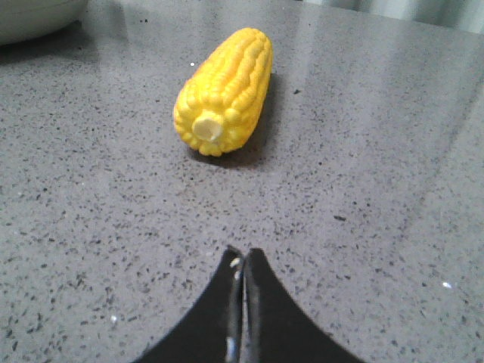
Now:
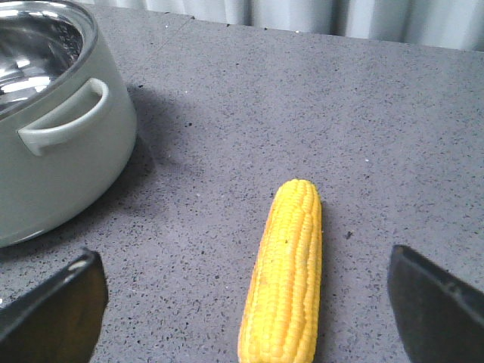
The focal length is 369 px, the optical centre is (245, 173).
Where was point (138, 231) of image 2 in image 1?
[74, 68]
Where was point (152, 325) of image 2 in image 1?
[76, 120]
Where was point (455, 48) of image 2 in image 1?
[397, 18]
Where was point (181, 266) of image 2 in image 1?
[119, 91]
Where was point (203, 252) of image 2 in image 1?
[145, 86]
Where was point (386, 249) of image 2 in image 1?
[331, 102]
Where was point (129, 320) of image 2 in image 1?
[50, 115]
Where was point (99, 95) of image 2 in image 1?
out of view
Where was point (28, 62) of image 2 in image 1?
out of view
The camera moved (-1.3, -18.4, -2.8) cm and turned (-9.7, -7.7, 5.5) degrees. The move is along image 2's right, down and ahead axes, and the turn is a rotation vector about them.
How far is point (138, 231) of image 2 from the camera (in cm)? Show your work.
Match in image 1: (74, 68)
Lens distortion: small
Corrected for the turn = (74, 68) rotated by (9.7, 7.7, -5.5) degrees = (111, 19)
Shift in y = 19 - 231 = -212 px
Pixels from centre = 19 - 173 = -154 px
Depth = (focal length · move down - pixels from centre · move ahead) / shift = (369 · (-18.4) - (-154) · (-2.8)) / (-212) = (-6789.6 - 431.2) / (-212) = -7220.8 / (-212) = 34.1 cm
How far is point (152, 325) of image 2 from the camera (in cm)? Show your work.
Match in image 1: (76, 120)
Lens distortion: small
Corrected for the turn = (76, 120) rotated by (9.7, 7.7, -5.5) degrees = (121, 73)
Shift in y = 73 - 325 = -252 px
Pixels from centre = 73 - 173 = -100 px
Depth = (focal length · move down - pixels from centre · move ahead) / shift = (369 · (-18.4) - (-100) · (-2.8)) / (-252) = (-6789.6 - 280) / (-252) = -7069.6 / (-252) = 28.1 cm
